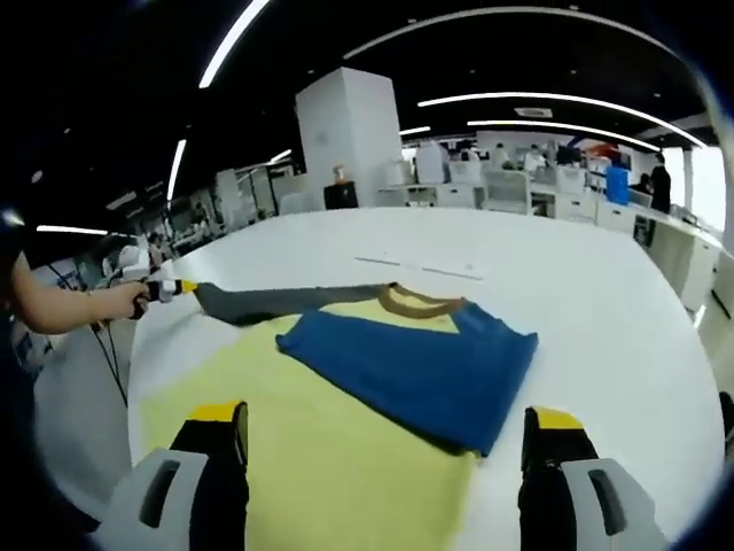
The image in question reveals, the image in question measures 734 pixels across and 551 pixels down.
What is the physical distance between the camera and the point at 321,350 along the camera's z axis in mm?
279

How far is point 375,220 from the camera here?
3.001 feet

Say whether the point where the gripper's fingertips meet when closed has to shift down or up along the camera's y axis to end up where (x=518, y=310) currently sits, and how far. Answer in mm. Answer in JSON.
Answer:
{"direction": "up", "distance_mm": 35}

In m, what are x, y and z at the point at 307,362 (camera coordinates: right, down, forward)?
(-0.084, 0.077, 0.267)

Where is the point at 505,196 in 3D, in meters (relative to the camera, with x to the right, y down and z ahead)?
(1.125, -0.889, 1.857)

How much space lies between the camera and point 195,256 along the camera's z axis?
1.158m

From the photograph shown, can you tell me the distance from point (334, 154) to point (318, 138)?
15.74 inches

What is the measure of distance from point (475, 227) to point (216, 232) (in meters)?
5.804

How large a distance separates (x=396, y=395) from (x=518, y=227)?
651 mm

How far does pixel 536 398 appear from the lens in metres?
0.176

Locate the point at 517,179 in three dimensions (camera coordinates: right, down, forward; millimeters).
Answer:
(1188, -1002, 1687)

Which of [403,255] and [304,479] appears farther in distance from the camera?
[403,255]

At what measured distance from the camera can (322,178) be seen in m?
3.034

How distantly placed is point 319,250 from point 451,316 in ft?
1.576

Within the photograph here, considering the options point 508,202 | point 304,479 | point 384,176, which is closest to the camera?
point 304,479

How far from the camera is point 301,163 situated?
123.79 inches

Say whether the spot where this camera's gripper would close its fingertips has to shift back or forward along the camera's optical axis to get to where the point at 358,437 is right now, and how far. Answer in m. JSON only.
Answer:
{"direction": "forward", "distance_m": 0.052}

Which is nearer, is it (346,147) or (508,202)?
(508,202)

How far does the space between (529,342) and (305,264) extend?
0.524m

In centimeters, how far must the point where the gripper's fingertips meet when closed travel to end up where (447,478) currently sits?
8.6

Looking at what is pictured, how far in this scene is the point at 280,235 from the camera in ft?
3.306

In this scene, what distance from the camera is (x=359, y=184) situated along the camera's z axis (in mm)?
2788

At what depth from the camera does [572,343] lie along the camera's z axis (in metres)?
0.219

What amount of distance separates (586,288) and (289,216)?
5.739 feet

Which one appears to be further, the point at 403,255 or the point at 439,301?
the point at 403,255

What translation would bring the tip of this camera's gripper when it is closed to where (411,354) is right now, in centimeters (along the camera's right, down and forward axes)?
(2.2, 0.8, 12.7)

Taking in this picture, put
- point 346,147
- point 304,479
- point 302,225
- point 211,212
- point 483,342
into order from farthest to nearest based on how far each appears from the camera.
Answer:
point 211,212 > point 346,147 > point 302,225 > point 483,342 > point 304,479
